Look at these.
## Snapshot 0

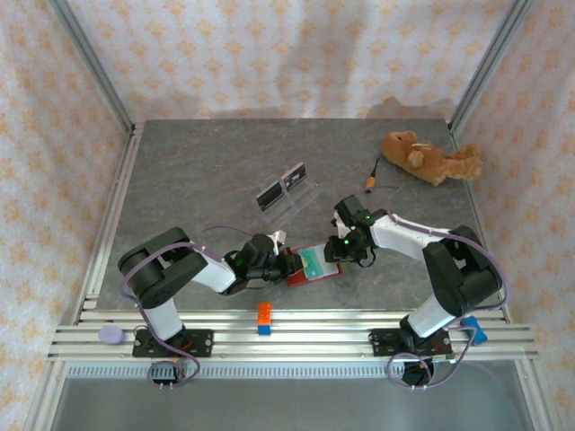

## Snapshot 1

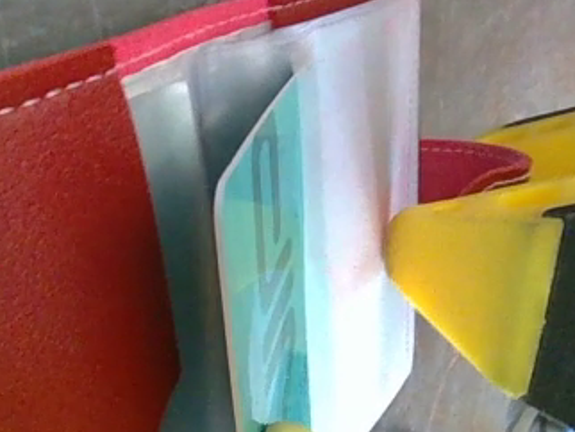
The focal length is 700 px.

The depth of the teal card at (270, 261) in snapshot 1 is 0.10 m.
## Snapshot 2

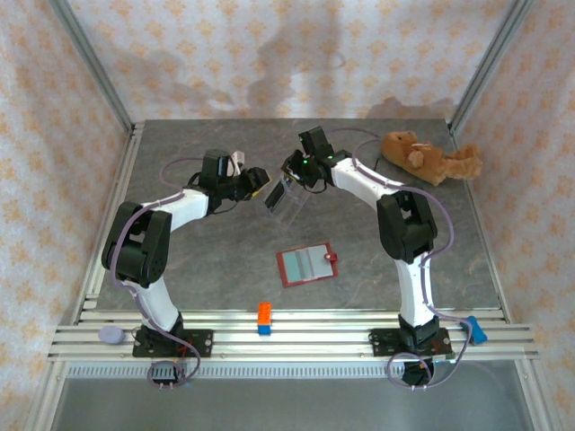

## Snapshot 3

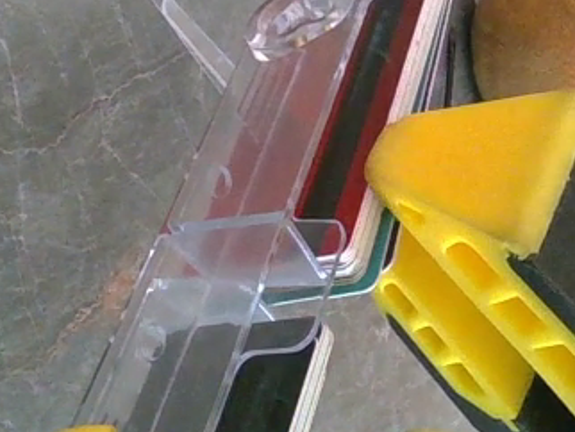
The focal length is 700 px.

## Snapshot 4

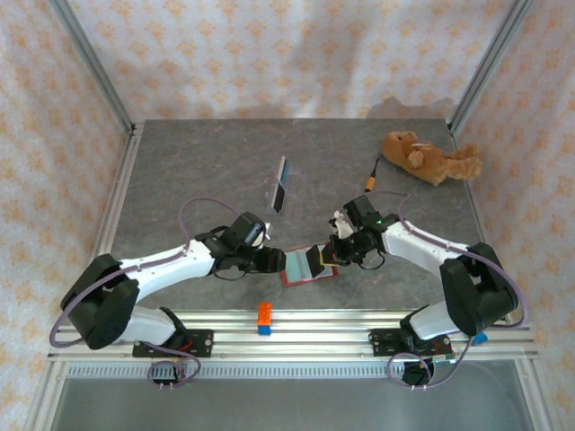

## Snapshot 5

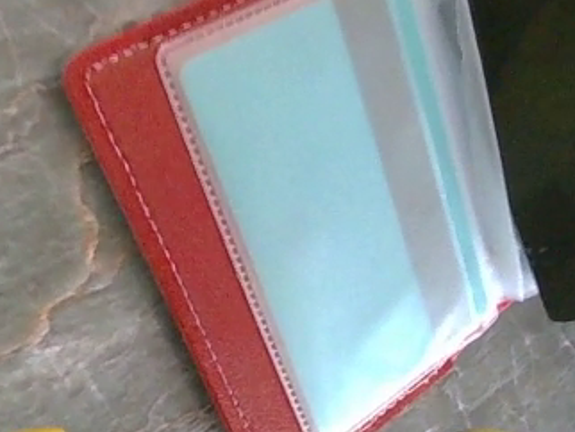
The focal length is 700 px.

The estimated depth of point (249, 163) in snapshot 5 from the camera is 0.13 m.
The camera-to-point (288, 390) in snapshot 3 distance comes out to 0.10 m.
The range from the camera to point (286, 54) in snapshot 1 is 0.11 m.
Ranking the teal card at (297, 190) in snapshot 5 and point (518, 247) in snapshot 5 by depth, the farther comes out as point (518, 247) in snapshot 5.
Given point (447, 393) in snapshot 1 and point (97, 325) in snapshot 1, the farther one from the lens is point (447, 393) in snapshot 1.
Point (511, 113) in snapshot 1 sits 0.28 m from the camera.
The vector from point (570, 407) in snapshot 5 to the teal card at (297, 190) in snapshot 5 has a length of 0.13 m.
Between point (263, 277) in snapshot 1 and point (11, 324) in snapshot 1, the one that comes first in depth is point (11, 324) in snapshot 1.
